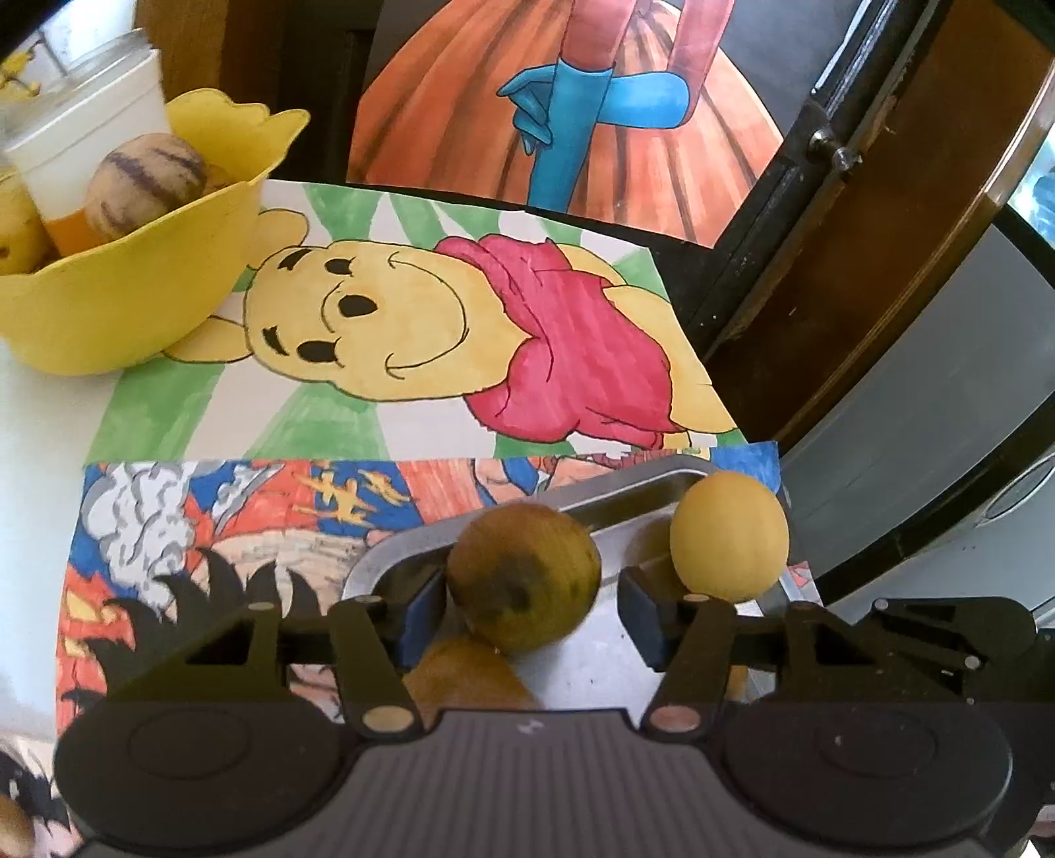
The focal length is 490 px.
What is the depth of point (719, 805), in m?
0.043
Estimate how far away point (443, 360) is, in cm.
26.3
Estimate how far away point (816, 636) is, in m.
0.080
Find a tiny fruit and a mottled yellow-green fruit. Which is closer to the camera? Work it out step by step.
Tiny fruit: at (155, 171), depth ≈ 11.1 cm
Mottled yellow-green fruit: at (525, 564), depth ≈ 13.4 cm
Compare the depths: 11.1 < 13.4
Answer: tiny fruit
